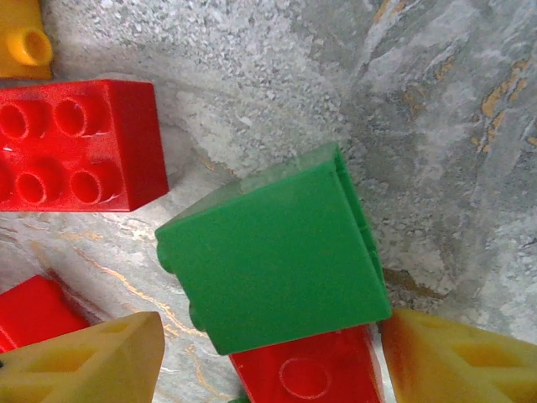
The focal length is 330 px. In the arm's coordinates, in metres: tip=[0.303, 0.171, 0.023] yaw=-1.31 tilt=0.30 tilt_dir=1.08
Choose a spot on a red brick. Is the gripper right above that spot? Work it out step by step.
Red brick: at (305, 374)
Spot straight below the gripper: (273, 325)
Offset right in the picture ≈ 0.011 m
Offset up in the picture ≈ -0.004 m
Picture right, in the arm's axes = (cos(yaw), sin(yaw)) = (cos(-1.31), sin(-1.31)) = (0.258, -0.966)
Picture up, in the arm's axes = (-sin(yaw), cos(yaw)) = (0.966, 0.258)
Move = offset right * picture right + offset up * picture up = 0.011 * (0.258, -0.966) + (-0.004) * (0.966, 0.258) = (-0.001, -0.012) m
Target = tip + move = (0.303, 0.171) + (-0.001, -0.012) = (0.302, 0.159) m
Length of the move = sqrt((-0.001)^2 + (-0.012)^2) = 0.012 m
Lined up (within 0.02 m)? 0.012 < 0.02, so yes
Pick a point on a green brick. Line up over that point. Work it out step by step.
Green brick: at (273, 259)
Spot straight below the gripper: (273, 325)
Offset right in the picture ≈ 0.006 m
Offset up in the picture ≈ 0.031 m
Picture right, in the arm's axes = (cos(yaw), sin(yaw)) = (cos(-1.31), sin(-1.31)) = (0.258, -0.966)
Picture up, in the arm's axes = (-sin(yaw), cos(yaw)) = (0.966, 0.258)
Move = offset right * picture right + offset up * picture up = 0.006 * (0.258, -0.966) + 0.031 * (0.966, 0.258) = (0.031, 0.002) m
Target = tip + move = (0.303, 0.171) + (0.031, 0.002) = (0.334, 0.173) m
Length of the move = sqrt(0.031^2 + 0.002^2) = 0.031 m
Lined up before the move (within 0.02 m)? 0.031 >= 0.02, so no
